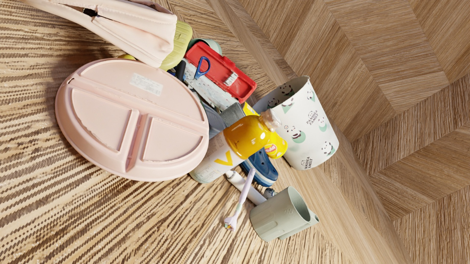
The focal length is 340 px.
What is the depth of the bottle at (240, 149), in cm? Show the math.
Edges: (190, 174), (277, 116)
Real size parallel to the image plane ≈ 18.9 cm
Size in the image = √((277 - 190)² + (174 - 116)²) = 105 px
Distance = focal length · real size / size in the image = 340 · 18.9 / 105 = 61.2 cm
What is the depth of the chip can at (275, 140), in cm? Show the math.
Edges: (242, 106), (286, 151)
Real size parallel to the image plane ≈ 18.4 cm
Size in the image = √((286 - 242)² + (151 - 106)²) = 63 px
Distance = focal length · real size / size in the image = 340 · 18.4 / 63 = 99.3 cm
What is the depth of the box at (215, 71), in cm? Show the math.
Edges: (185, 53), (243, 103)
Real size parallel to the image plane ≈ 19.6 cm
Size in the image = √((243 - 185)² + (103 - 53)²) = 77 px
Distance = focal length · real size / size in the image = 340 · 19.6 / 77 = 86.5 cm
